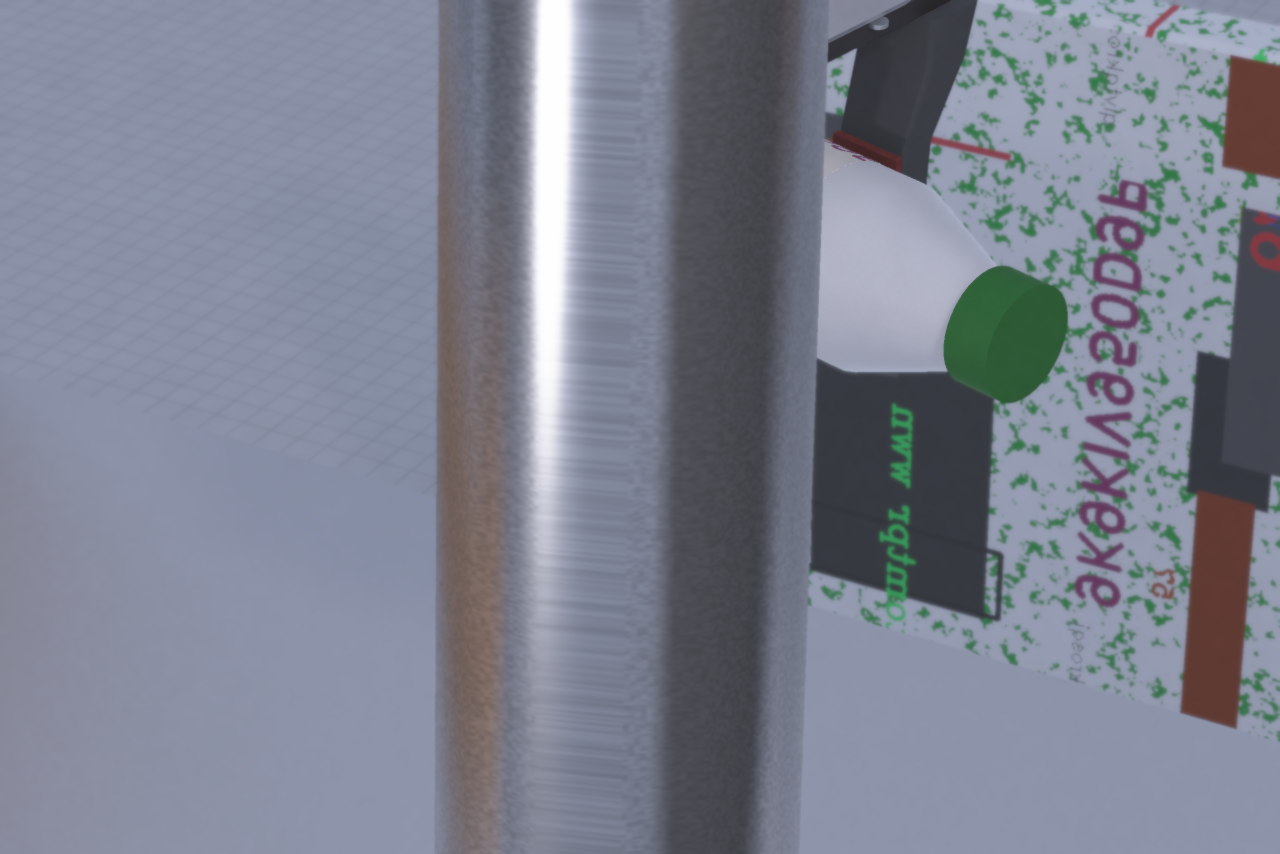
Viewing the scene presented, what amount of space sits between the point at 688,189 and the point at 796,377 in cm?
3.9

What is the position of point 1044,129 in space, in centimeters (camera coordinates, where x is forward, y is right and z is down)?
(219.1, 22.5, -16.6)

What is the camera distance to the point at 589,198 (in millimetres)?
566

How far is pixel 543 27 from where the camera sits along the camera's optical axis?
56.0cm

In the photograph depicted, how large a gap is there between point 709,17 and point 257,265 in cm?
292.8

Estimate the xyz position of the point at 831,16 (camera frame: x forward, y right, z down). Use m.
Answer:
(0.923, 0.045, -0.096)

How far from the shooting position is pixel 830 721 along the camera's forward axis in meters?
1.20

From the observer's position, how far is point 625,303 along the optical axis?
57.0cm

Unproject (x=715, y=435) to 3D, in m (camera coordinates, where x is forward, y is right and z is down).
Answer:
(0.579, 0.011, 0.001)

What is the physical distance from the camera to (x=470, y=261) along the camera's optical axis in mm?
580

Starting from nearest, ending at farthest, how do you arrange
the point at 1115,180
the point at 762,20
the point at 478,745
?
the point at 762,20 → the point at 478,745 → the point at 1115,180

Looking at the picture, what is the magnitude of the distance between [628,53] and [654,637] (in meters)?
0.09

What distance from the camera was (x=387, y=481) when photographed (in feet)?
10.28

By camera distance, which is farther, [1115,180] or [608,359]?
[1115,180]

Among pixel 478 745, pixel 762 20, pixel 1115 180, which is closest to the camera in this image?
pixel 762 20

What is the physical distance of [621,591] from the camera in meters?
0.58

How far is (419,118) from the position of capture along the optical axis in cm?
373.4

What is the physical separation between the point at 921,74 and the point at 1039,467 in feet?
4.41

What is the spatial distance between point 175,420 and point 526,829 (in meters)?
2.65

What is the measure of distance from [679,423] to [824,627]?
67.1 cm

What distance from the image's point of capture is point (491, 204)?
57.4cm

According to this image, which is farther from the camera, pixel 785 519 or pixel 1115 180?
pixel 1115 180
